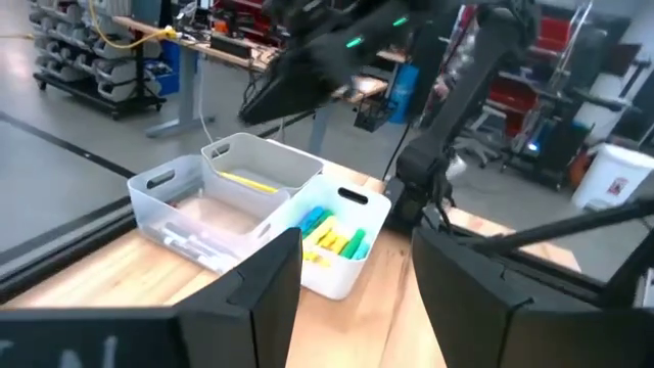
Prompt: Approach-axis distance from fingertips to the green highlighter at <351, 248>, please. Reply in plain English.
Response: The axial distance from the jaws to the green highlighter at <351, 248> is 36.1 centimeters.

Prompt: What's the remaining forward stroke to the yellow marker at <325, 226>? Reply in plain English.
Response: Counting only the direction the gripper points, the yellow marker at <325, 226> is ahead of the jaw tips by 39.9 centimeters.

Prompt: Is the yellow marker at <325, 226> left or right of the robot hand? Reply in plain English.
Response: The side of the gripper that the yellow marker at <325, 226> is on is the left.

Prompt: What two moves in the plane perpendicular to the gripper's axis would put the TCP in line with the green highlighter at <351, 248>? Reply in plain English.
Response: The alignment correction needed for the green highlighter at <351, 248> in the gripper's frame is 2.2 centimeters to the right and 21.4 centimeters down.

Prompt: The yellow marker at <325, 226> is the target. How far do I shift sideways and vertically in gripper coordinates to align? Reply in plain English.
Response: The sideways and vertical offset from the gripper's axis to the yellow marker at <325, 226> is 1.9 centimeters to the left and 19.4 centimeters down.

